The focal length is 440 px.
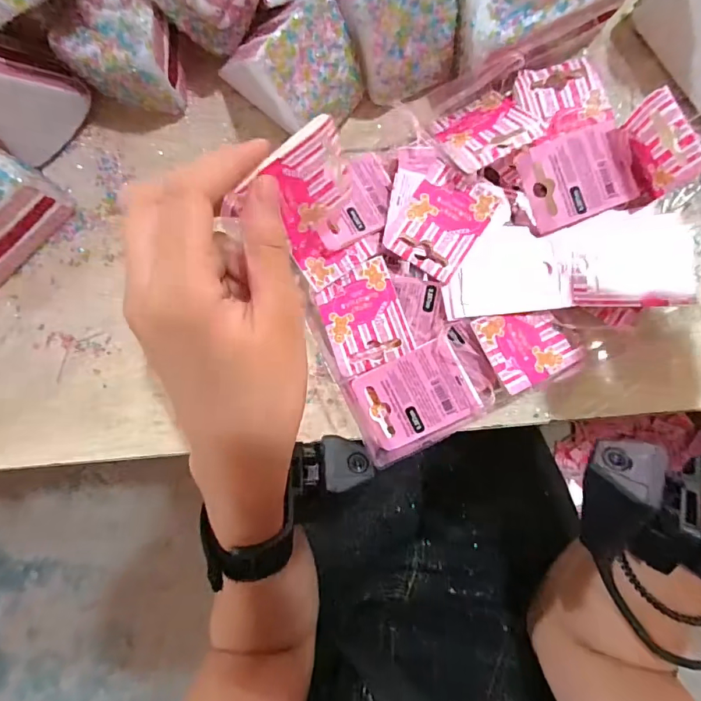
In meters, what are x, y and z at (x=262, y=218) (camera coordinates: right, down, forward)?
(-0.036, -0.054, 0.174)

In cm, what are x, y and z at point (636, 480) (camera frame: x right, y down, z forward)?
(12.4, 5.5, 19.7)

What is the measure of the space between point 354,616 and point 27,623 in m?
1.117

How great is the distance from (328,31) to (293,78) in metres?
0.029

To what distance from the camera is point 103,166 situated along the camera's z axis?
28.7 cm

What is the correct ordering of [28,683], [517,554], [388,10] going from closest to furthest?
1. [388,10]
2. [517,554]
3. [28,683]

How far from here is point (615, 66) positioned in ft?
0.904

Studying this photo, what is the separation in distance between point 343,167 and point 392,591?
307 mm

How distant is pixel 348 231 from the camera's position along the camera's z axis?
0.240 metres

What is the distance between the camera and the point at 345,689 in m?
0.305

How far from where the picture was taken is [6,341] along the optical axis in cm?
28.4

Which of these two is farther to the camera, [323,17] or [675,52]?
[675,52]

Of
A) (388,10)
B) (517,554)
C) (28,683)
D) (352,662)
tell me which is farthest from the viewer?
(28,683)

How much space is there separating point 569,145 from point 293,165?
0.151m

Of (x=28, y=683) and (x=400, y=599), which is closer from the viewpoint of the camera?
(x=400, y=599)

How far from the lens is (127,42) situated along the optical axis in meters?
0.230

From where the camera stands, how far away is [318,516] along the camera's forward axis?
34.4 centimetres

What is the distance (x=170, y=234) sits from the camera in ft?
0.512

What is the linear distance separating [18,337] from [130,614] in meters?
0.957

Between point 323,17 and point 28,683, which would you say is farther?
point 28,683

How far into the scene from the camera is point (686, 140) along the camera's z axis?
0.203 metres

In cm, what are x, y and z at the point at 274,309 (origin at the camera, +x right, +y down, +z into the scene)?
(-3.0, -1.7, 17.3)

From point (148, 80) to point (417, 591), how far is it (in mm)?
393
